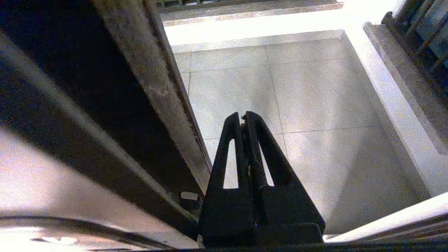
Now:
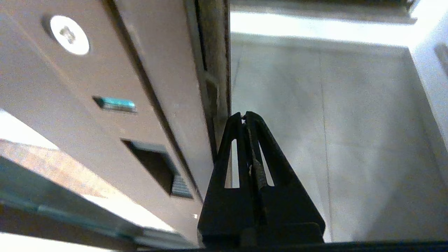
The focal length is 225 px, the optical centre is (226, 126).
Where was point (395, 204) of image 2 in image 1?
[354, 180]
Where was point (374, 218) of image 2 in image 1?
[337, 198]
